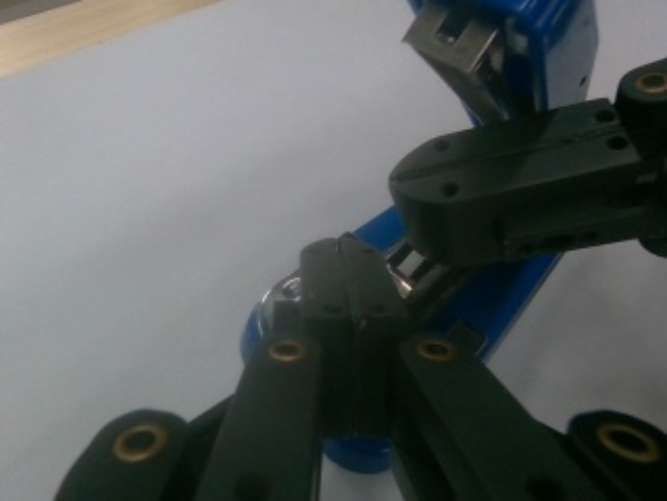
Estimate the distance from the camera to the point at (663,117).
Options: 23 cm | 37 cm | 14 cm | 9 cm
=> 9 cm
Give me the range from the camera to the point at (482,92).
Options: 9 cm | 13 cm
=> 9 cm
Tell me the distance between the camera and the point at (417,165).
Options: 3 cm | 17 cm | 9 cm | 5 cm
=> 9 cm
